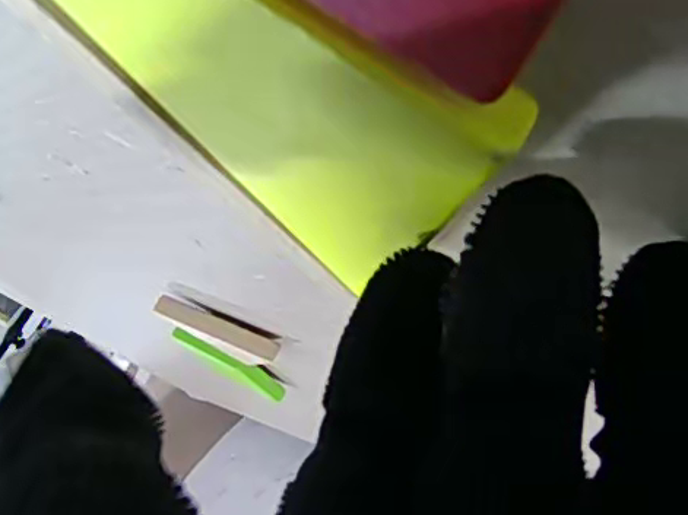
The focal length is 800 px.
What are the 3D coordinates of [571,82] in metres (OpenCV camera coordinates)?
(0.026, -0.019, 0.089)

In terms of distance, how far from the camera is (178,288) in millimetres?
335

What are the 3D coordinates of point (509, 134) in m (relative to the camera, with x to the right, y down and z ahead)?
(0.019, -0.014, 0.091)

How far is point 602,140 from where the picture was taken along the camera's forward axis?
0.311ft

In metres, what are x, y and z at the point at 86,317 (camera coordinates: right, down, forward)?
(-0.190, 0.047, 0.626)

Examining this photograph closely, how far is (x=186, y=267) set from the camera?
0.964 feet

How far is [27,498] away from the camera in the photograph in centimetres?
7.3

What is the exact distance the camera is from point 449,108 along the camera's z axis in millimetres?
89

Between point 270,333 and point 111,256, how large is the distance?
0.077m

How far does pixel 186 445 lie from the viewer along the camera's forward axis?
923mm

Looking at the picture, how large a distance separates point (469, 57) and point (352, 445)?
5.4 cm

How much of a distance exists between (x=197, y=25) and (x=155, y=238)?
18.6 centimetres

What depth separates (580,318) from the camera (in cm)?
8.6

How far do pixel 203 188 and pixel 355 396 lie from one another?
10.7 cm

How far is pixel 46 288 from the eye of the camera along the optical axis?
0.574 m

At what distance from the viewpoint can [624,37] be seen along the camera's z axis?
0.078 meters
